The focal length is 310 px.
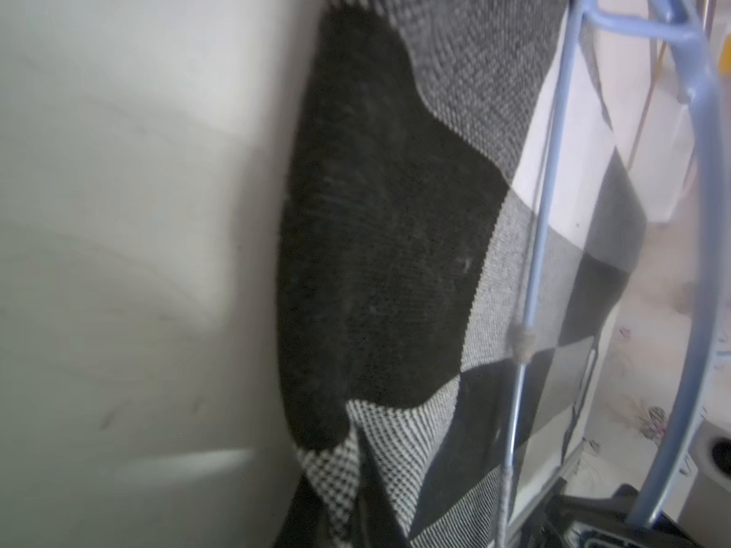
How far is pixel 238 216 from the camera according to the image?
5.9 cm

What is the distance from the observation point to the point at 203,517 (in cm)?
7.0

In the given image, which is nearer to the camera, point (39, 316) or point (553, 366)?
point (39, 316)

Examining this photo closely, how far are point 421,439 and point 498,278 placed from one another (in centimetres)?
7.0

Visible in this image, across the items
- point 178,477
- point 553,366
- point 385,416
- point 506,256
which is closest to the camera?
point 178,477

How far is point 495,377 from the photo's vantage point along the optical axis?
167mm

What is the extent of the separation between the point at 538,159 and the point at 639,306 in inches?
28.62

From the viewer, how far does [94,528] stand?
0.178ft

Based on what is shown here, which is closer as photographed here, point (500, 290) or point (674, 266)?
point (500, 290)

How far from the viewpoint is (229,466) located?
72 mm

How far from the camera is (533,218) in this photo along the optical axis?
15.3 centimetres

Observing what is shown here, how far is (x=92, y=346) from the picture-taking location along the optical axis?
4.8cm

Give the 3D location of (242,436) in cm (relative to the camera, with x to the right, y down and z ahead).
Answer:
(-3.0, 3.7, 7.3)

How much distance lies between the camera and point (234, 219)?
2.30 inches

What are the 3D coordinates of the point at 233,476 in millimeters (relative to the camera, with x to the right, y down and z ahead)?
(-33, 47, 74)

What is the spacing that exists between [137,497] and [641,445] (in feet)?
2.868
